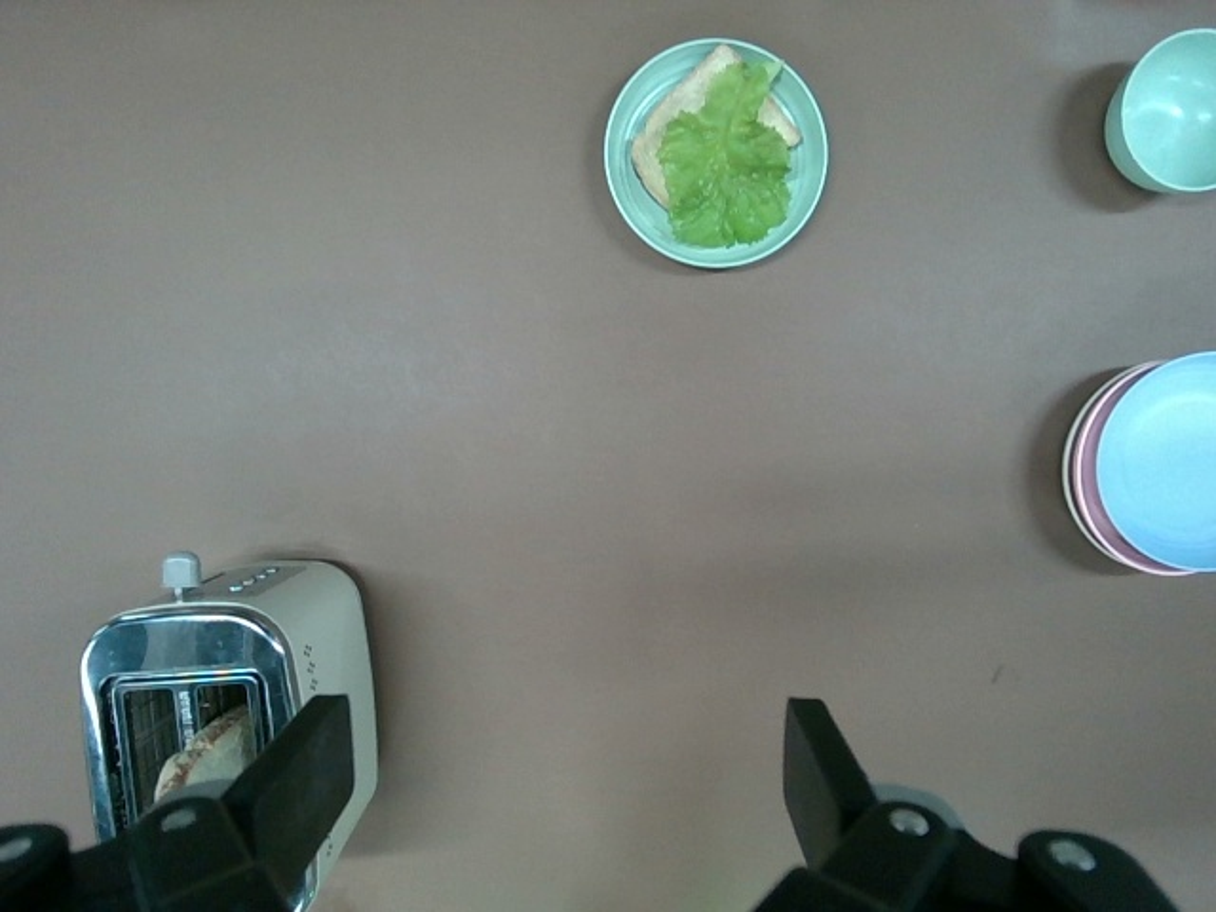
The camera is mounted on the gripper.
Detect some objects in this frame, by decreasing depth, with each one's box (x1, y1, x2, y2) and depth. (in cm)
- light blue plate: [1096, 352, 1216, 572], 68.0 cm
- mint green bowl: [1106, 28, 1216, 194], 66.7 cm
- light blue plate: [604, 38, 828, 270], 65.5 cm
- white bread slice: [631, 44, 802, 209], 64.3 cm
- green lettuce leaf: [659, 63, 790, 247], 63.9 cm
- white toaster: [80, 553, 378, 910], 52.2 cm
- white bread slice: [154, 705, 255, 802], 51.9 cm

